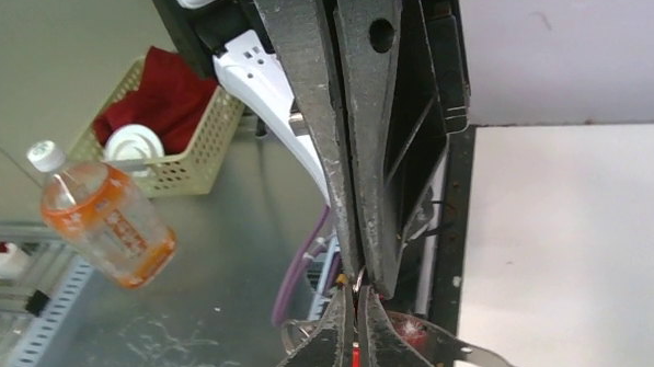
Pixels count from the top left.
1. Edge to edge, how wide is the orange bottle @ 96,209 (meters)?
around 0.095 m
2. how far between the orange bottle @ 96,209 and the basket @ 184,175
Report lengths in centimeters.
around 17.2 cm
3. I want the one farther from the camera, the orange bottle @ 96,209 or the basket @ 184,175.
the basket
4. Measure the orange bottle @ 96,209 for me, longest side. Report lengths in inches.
around 7.8 in
